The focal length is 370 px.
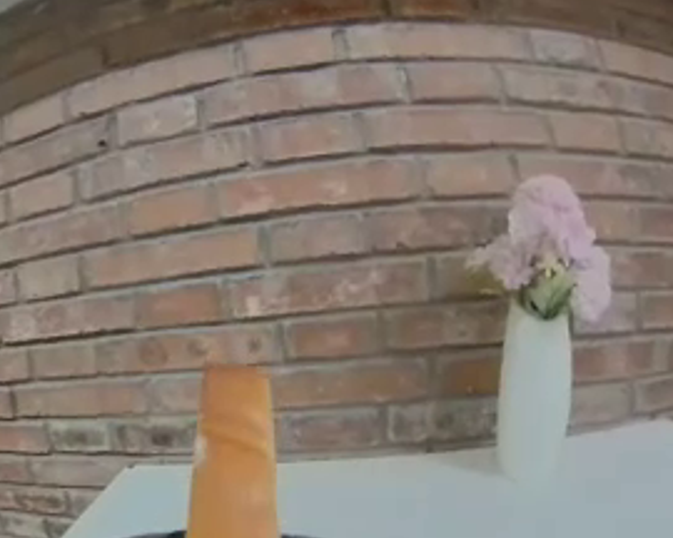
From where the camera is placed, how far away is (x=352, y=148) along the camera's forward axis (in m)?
0.441

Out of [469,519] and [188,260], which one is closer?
[469,519]

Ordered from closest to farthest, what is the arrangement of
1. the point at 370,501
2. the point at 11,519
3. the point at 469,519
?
the point at 469,519 < the point at 370,501 < the point at 11,519

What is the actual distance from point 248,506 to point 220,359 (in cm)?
36.1

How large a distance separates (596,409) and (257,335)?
18.18 inches

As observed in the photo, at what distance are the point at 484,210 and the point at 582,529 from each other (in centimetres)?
34.5

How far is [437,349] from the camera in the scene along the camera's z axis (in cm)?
44.3

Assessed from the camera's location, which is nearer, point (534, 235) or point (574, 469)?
point (534, 235)

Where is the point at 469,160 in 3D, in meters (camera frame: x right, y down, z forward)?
(0.156, -0.128, 0.451)

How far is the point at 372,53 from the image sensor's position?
1.460 ft

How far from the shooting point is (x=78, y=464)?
0.401 meters

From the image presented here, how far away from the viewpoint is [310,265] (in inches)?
17.13

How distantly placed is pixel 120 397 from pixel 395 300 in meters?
0.365

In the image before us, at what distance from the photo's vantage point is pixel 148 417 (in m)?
0.412

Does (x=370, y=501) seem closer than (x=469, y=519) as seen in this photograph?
No

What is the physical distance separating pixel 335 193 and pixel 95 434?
1.448 feet

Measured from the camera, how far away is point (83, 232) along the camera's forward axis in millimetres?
411

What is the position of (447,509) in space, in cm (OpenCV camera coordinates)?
(12.0, 22.9, 32.7)

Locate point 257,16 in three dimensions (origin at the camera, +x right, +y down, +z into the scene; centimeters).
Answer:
(-8.1, -31.4, 43.4)

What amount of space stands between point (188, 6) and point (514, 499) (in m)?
0.677

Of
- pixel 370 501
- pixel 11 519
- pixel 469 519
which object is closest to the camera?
pixel 469 519

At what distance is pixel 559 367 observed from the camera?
0.353 meters

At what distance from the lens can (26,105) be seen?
40.6 centimetres
